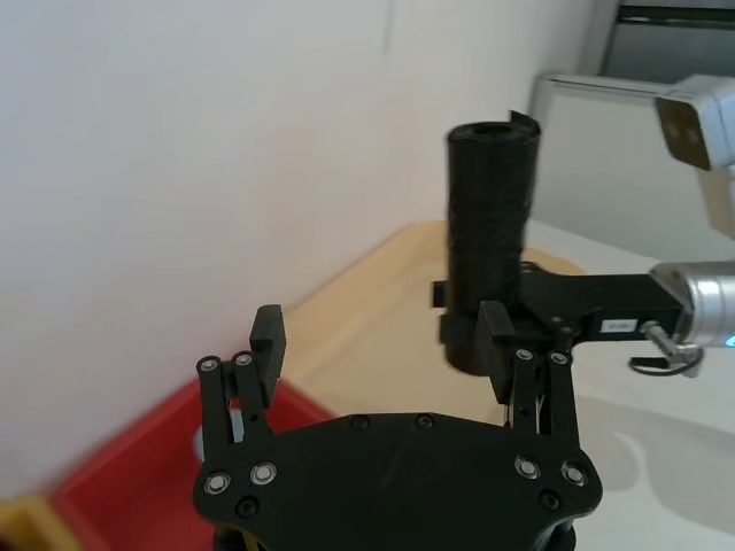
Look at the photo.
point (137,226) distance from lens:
0.324 metres.
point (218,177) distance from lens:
0.366 metres.
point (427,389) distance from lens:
0.522 metres.
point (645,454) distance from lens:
0.450 metres.
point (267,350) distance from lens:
0.160 metres.
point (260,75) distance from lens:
0.357 metres.
